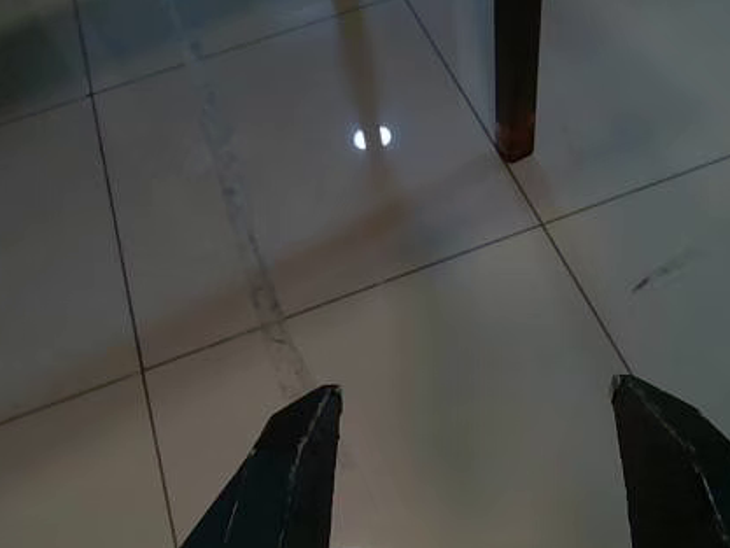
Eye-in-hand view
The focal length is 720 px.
Question: Distance, pixel (652, 242) to the table leg seen at (517, 30) (inches)?
Answer: Roughly 12.5 inches.

Question: Distance, pixel (496, 496) to pixel (503, 209) (inches)?
Answer: Roughly 15.4 inches.

Question: Distance, pixel (349, 95) to pixel (513, 428) (inches)?
Answer: Roughly 23.1 inches.

Question: Distance, pixel (375, 49) to pixel (375, 62) (inches)?
Answer: Roughly 1.1 inches.

